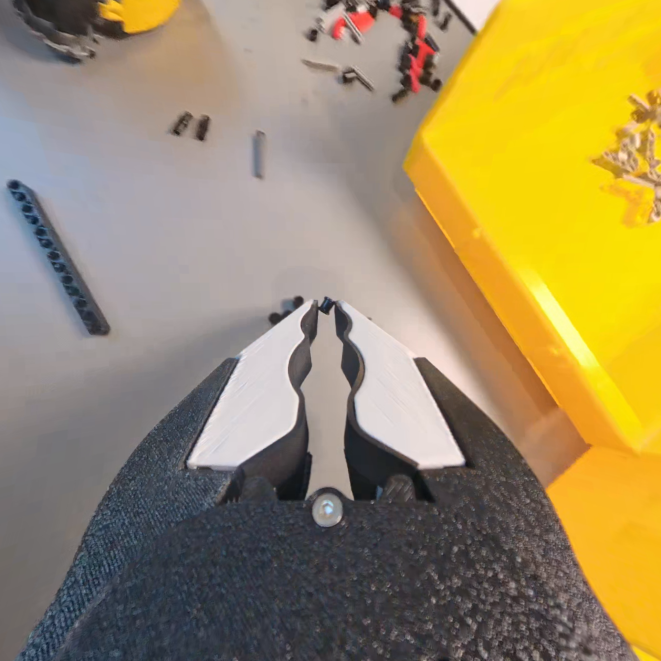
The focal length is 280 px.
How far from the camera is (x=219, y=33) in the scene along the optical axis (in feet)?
0.653

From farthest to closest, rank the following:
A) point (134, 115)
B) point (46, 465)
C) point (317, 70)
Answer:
point (317, 70) → point (134, 115) → point (46, 465)

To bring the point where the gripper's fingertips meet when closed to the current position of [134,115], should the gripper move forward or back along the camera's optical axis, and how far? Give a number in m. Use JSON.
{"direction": "forward", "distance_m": 0.030}

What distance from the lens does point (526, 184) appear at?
211mm

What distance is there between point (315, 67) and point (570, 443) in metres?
0.326

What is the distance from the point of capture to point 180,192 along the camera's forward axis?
0.590 ft

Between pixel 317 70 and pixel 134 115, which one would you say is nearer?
pixel 134 115

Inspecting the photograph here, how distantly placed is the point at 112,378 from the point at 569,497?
10.91 inches

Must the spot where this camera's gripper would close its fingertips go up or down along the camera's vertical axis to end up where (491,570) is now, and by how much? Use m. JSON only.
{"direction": "down", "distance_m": 0.053}

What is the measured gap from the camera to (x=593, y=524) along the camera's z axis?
0.464 feet

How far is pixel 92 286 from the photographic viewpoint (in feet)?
0.541

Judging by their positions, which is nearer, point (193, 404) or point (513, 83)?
point (193, 404)

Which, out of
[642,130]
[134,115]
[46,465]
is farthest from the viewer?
[642,130]

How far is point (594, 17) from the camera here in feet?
0.462

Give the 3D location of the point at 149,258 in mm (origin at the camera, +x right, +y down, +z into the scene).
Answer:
(-112, -45, 172)

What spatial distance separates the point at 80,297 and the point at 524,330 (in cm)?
25.2

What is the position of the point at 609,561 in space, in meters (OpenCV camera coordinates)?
(0.123, 0.102, 0.122)

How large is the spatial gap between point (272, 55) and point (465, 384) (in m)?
0.272

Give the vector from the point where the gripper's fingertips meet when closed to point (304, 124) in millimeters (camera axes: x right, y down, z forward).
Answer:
(-19, -133, 46)

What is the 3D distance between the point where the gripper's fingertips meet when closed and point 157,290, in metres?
0.108

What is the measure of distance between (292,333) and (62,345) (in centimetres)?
14.8

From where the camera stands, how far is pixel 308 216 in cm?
19.0

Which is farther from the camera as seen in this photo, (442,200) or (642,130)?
(642,130)

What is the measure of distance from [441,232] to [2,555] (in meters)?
0.315

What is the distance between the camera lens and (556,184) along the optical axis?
214 mm

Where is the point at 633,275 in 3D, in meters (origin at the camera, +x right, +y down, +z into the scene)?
(0.233, -0.042, 0.213)

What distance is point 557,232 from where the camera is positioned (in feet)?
0.685
